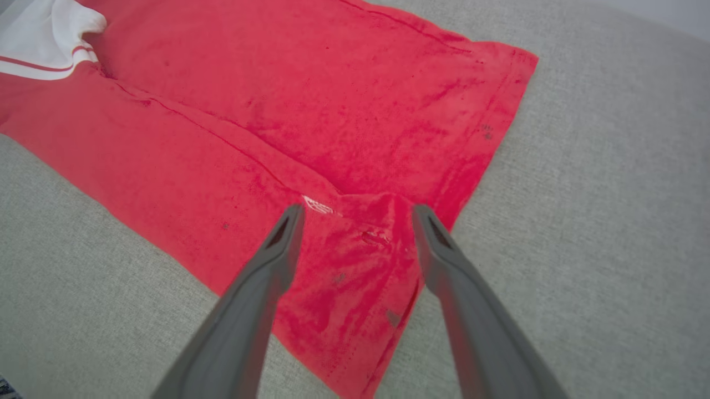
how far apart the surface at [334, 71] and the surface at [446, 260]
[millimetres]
164
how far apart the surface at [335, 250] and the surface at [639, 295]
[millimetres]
173
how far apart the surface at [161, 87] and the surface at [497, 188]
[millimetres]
246
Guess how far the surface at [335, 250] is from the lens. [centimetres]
15.2
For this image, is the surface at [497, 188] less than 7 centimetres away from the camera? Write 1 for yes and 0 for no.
0
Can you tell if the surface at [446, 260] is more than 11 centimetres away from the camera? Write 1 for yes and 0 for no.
0
